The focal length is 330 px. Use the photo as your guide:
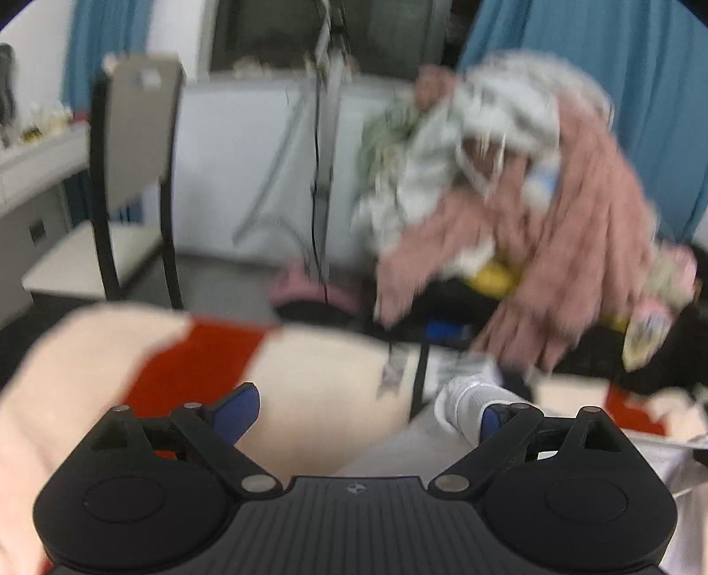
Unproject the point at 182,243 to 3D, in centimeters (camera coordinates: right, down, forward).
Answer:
(-83.2, -30.0, 139.2)

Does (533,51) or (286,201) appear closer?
(533,51)

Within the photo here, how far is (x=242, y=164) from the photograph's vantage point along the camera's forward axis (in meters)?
1.178

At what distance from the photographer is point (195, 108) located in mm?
1047

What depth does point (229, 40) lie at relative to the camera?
0.951 meters

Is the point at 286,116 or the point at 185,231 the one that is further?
the point at 185,231

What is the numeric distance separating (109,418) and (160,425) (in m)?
0.017

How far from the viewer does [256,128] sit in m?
1.099

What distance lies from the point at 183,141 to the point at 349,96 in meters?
0.723

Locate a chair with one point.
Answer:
(128, 186)

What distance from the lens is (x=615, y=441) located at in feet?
0.211

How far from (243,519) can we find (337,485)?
2.0cm

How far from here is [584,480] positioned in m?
0.051

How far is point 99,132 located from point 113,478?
83.0cm

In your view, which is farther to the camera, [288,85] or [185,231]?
[185,231]

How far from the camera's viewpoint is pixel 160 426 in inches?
3.15

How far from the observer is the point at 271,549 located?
44 mm

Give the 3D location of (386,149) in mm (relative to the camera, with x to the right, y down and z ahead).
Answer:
(67, -373, 718)
